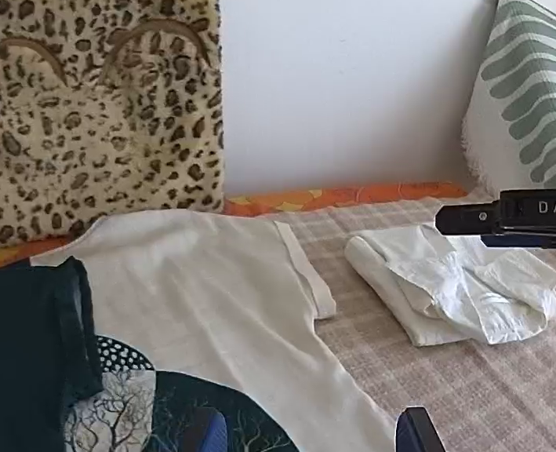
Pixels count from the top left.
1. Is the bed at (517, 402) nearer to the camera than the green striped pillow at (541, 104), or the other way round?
bed
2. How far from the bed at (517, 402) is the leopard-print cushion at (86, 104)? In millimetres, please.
601
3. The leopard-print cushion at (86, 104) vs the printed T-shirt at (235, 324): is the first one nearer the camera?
no
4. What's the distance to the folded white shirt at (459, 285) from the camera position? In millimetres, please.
495
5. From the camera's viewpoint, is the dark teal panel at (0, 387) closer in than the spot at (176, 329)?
yes
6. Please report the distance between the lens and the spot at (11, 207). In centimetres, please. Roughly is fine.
54
